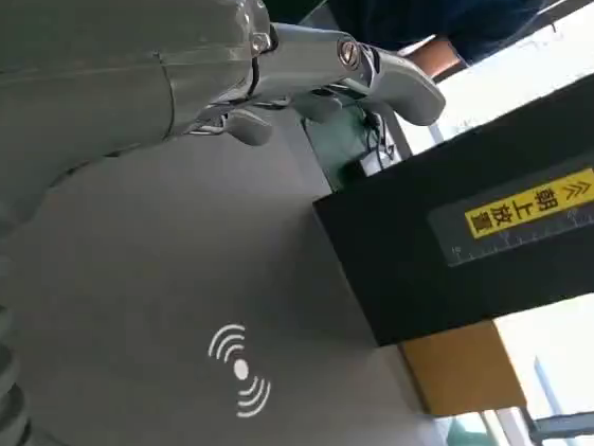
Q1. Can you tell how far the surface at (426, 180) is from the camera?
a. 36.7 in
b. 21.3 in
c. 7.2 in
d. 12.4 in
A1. d

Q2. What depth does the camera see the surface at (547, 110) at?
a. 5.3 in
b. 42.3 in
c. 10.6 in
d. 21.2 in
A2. c

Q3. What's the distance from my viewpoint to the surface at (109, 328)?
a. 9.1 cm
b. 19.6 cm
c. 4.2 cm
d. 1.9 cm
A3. b

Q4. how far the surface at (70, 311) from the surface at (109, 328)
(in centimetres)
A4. 1.8 cm

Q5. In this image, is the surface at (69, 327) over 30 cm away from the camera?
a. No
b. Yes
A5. a

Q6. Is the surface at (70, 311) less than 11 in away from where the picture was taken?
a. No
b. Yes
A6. b

